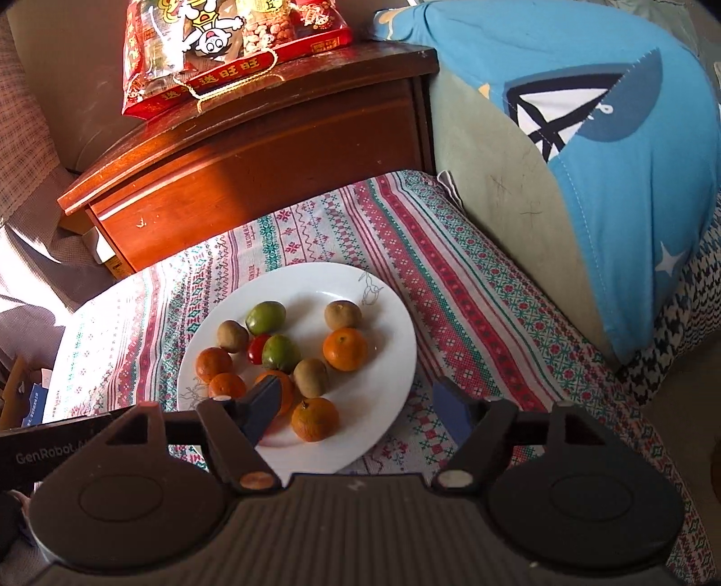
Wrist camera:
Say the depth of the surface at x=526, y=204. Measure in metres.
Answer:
0.239 meters
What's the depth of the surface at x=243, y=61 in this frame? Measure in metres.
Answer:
0.403 meters
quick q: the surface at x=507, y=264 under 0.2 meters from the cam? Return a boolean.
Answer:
False
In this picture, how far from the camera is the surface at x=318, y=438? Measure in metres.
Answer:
0.203 meters
